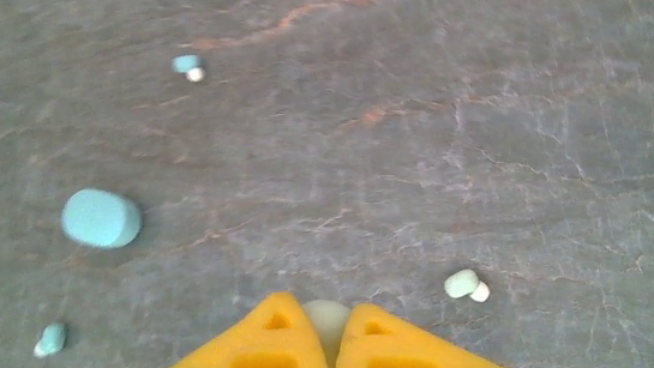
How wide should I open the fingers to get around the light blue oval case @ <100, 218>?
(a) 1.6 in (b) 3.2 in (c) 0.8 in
(a)
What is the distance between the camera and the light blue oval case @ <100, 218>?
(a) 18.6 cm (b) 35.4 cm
(b)
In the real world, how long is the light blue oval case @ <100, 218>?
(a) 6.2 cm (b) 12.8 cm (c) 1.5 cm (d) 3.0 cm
(a)
